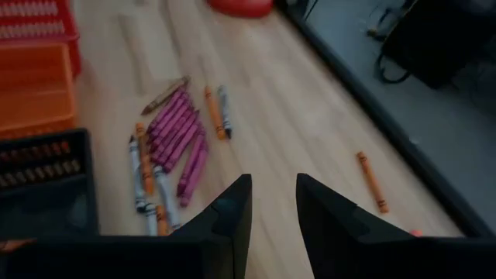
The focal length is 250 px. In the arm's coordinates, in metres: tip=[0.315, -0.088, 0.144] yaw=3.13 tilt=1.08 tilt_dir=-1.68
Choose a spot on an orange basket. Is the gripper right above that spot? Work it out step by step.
Orange basket: at (36, 86)
Spot straight below the gripper: (229, 270)
Error right in the image ≈ -0.238 m
Error up in the image ≈ 0.176 m
Image right, in the arm's axes = (cos(yaw), sin(yaw)) = (cos(3.13), sin(3.13)) = (-1.000, 0.012)
Image up, in the arm's axes = (-sin(yaw), cos(yaw)) = (-0.012, -1.000)
Move = error right * image right + error up * image up = -0.238 * (-1.000, 0.012) + 0.176 * (-0.012, -1.000) = (0.236, -0.179) m
New position = tip + move = (0.315, -0.088) + (0.236, -0.179) = (0.551, -0.267) m
Length of the move = sqrt(0.236^2 + (-0.179)^2) = 0.296 m
Lined up (within 0.02 m)? 0.296 >= 0.02, so no
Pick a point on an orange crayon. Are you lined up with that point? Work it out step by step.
Orange crayon: at (147, 173)
Spot straight below the gripper: (229, 270)
Error right in the image ≈ -0.090 m
Error up in the image ≈ 0.082 m
Image right, in the arm's axes = (cos(yaw), sin(yaw)) = (cos(3.13), sin(3.13)) = (-1.000, 0.012)
Image up, in the arm's axes = (-sin(yaw), cos(yaw)) = (-0.012, -1.000)
Move = error right * image right + error up * image up = -0.090 * (-1.000, 0.012) + 0.082 * (-0.012, -1.000) = (0.089, -0.083) m
New position = tip + move = (0.315, -0.088) + (0.089, -0.083) = (0.404, -0.171) m
Length of the move = sqrt(0.089^2 + (-0.083)^2) = 0.122 m
Lined up (within 0.02 m)? 0.122 >= 0.02, so no
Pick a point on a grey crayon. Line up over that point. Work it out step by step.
Grey crayon: at (221, 91)
Spot straight below the gripper: (229, 270)
Error right in the image ≈ -0.028 m
Error up in the image ≈ 0.227 m
Image right, in the arm's axes = (cos(yaw), sin(yaw)) = (cos(3.13), sin(3.13)) = (-1.000, 0.012)
Image up, in the arm's axes = (-sin(yaw), cos(yaw)) = (-0.012, -1.000)
Move = error right * image right + error up * image up = -0.028 * (-1.000, 0.012) + 0.227 * (-0.012, -1.000) = (0.025, -0.227) m
New position = tip + move = (0.315, -0.088) + (0.025, -0.227) = (0.340, -0.315) m
Length of the move = sqrt(0.025^2 + (-0.227)^2) = 0.228 m
Lined up before the move (within 0.02 m)? 0.228 >= 0.02, so no
